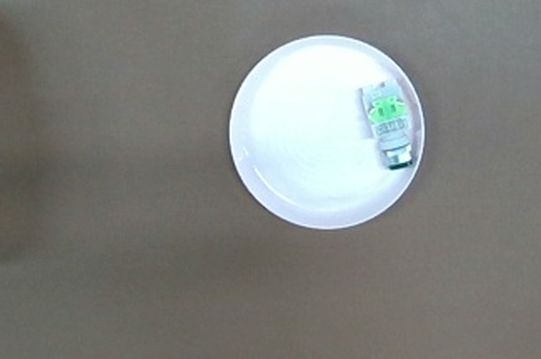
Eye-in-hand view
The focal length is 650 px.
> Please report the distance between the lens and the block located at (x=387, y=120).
596 millimetres.
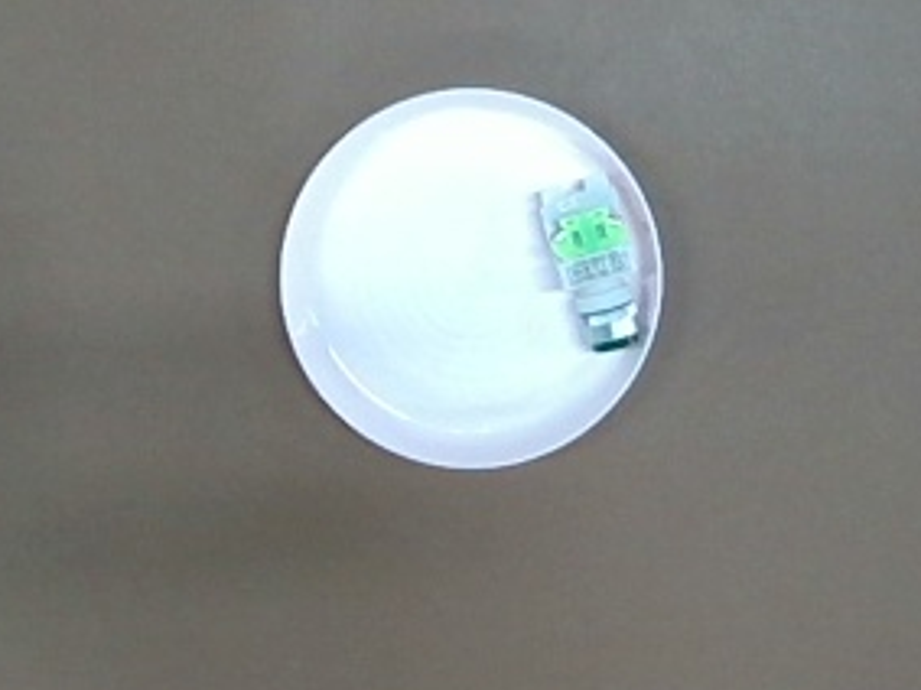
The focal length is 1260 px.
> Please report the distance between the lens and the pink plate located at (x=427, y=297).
619 millimetres.
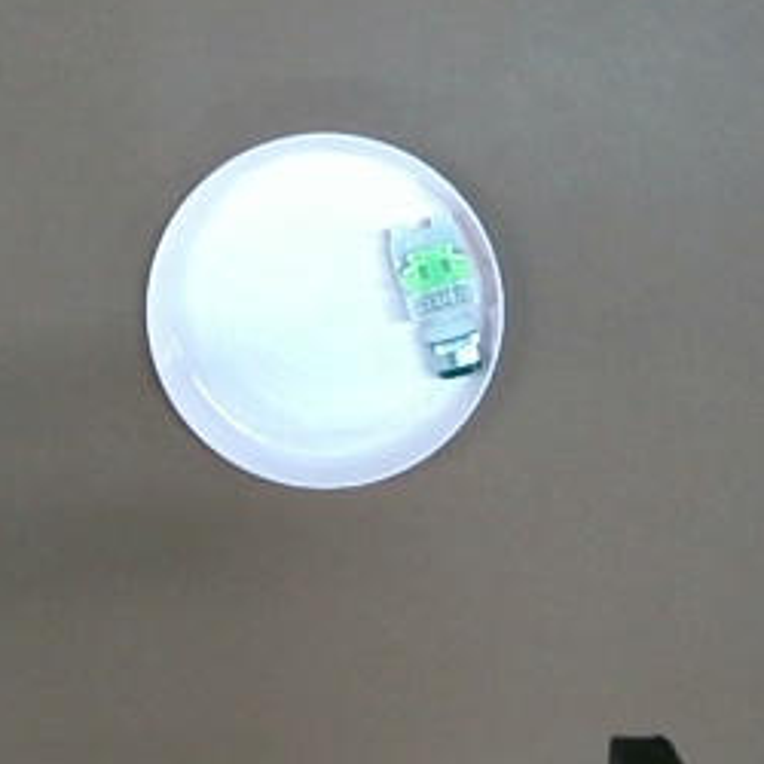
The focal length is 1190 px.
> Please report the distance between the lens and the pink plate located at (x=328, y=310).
621 millimetres.
